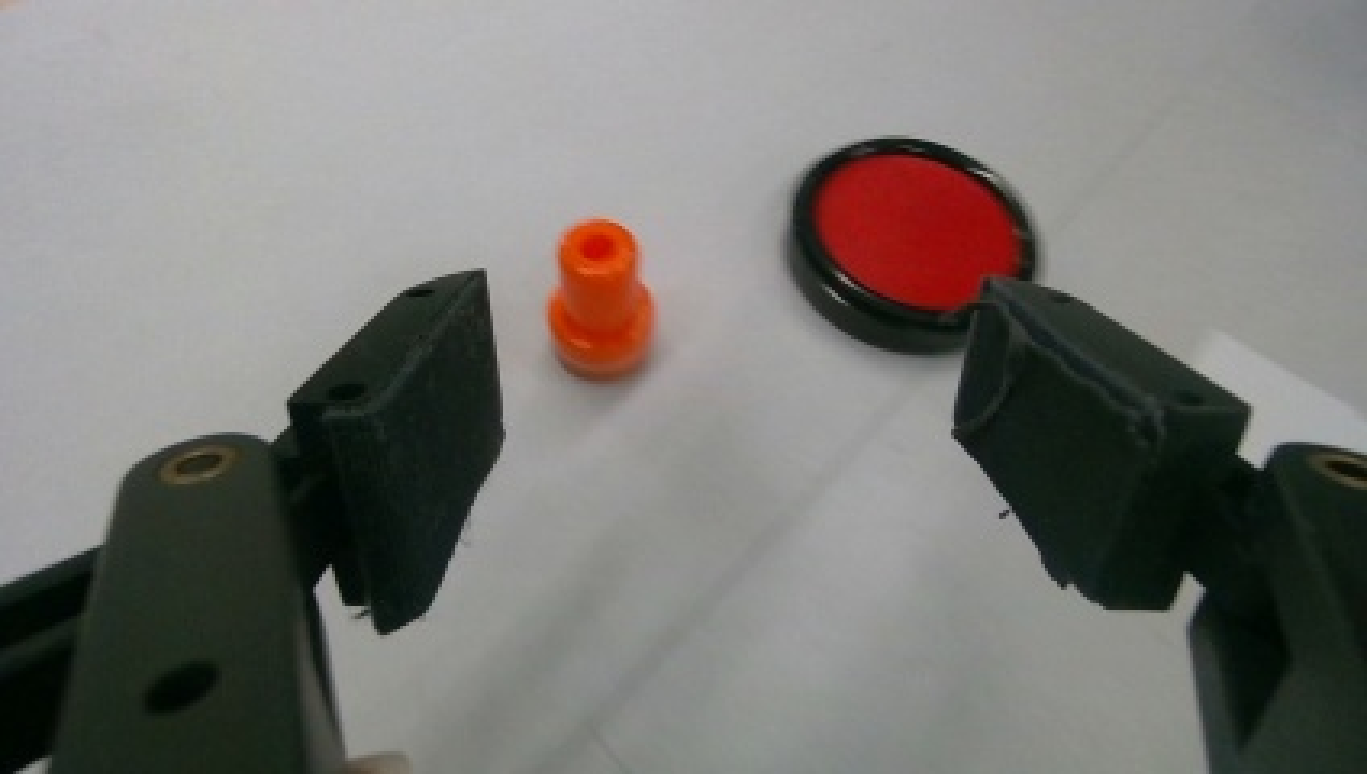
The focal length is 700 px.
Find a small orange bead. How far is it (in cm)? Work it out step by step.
Pixel: (601, 311)
Edge pixels: (601, 220), (601, 375)
Apparent size = 375 - 220 = 155 px
Actual size ~ 3.7 cm
Distance = focal length * actual size / apparent size = 700 * 3.7 / 155 = 16.7 cm
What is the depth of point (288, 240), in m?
0.189
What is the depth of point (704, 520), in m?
0.158
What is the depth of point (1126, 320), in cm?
19.4
